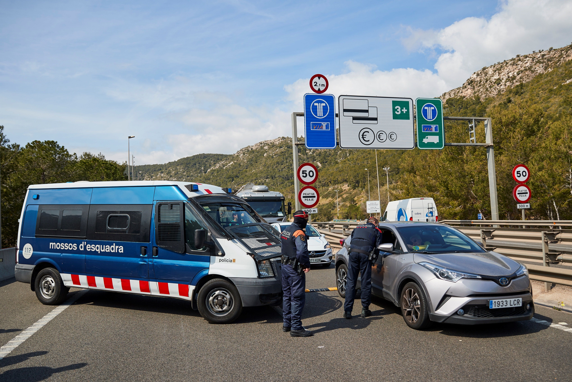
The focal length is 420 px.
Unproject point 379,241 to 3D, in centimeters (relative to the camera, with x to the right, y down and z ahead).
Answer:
(154, 83, 693)

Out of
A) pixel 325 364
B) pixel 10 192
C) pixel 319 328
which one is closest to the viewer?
pixel 325 364

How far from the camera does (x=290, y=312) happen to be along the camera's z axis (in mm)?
6027

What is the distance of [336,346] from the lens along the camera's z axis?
17.3 feet

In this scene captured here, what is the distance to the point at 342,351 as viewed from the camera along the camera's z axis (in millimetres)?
5051

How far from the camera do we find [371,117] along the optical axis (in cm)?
1612

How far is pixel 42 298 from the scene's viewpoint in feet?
27.0

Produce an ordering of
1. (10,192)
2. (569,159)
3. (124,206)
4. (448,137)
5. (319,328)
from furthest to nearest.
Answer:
(448,137), (10,192), (569,159), (124,206), (319,328)

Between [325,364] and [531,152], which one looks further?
[531,152]

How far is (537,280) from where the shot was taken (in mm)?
7914

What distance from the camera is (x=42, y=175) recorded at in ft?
115

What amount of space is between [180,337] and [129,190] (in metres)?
3.02

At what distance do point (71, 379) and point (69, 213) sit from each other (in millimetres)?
4539

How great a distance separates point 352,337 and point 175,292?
3.00 metres

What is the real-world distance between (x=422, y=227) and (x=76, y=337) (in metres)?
5.61

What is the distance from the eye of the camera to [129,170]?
197ft

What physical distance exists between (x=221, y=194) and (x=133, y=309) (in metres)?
2.67

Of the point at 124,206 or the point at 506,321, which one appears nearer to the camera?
the point at 506,321

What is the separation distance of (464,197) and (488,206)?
293 centimetres

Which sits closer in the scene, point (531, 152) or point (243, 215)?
point (243, 215)

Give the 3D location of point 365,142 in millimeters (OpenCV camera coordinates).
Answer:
(3046, -1866, 16031)

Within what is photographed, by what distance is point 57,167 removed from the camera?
1438 inches

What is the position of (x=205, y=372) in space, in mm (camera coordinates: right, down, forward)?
(-857, 1919, 4438)
